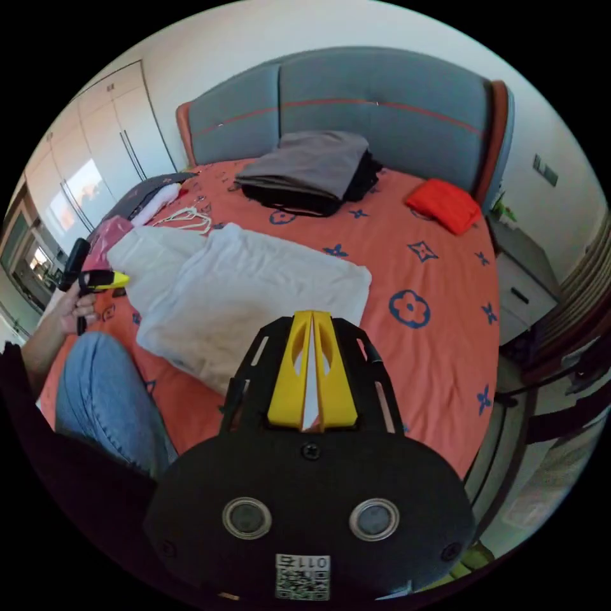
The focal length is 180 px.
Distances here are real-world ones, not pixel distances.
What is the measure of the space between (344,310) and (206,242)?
1.080ft

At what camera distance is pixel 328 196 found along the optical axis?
0.356 m

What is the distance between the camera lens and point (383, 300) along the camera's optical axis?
266mm

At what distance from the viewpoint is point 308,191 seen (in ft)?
1.201

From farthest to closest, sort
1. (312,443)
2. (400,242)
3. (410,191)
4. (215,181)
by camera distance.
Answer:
(215,181)
(410,191)
(400,242)
(312,443)

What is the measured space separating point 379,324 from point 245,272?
0.745ft

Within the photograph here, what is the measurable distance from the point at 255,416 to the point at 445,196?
66.0 centimetres

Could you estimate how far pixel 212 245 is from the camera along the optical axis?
333mm

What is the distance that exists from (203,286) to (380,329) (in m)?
0.297

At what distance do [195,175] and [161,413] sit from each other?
3.551 ft

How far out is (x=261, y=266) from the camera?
0.942 ft

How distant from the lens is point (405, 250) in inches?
12.47

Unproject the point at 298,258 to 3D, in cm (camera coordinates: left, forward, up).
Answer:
(1.4, 28.6, 9.0)

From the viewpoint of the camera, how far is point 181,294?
0.279 m

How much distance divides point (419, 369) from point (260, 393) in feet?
0.742

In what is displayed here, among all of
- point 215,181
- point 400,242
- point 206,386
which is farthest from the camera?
point 215,181

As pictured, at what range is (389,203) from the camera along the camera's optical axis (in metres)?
0.406

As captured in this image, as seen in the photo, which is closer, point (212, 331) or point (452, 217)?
point (212, 331)

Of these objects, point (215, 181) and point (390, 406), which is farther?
point (215, 181)

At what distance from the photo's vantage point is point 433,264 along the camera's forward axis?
0.965ft

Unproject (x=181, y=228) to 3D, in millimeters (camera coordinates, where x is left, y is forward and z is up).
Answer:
(404, 454, 272)

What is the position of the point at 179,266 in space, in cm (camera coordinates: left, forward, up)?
(27.4, 32.2, 9.9)

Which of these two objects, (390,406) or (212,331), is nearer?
(390,406)
